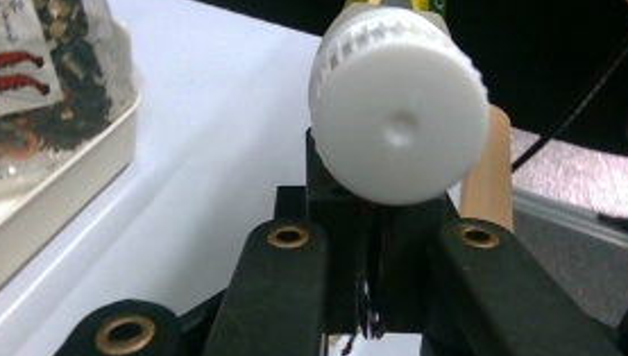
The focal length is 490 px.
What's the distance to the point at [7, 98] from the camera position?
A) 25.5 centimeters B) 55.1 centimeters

A

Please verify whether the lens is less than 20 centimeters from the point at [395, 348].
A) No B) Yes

A

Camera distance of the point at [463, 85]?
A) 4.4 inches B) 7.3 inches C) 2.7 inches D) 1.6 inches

C

